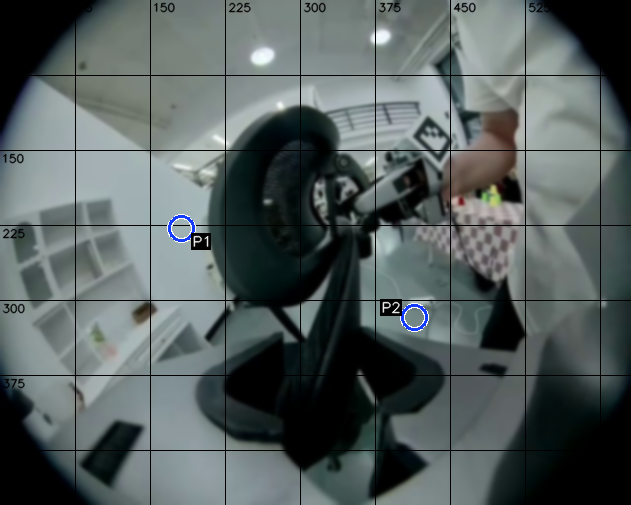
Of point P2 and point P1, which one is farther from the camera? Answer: point P1
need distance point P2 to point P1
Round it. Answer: 286 centimetres
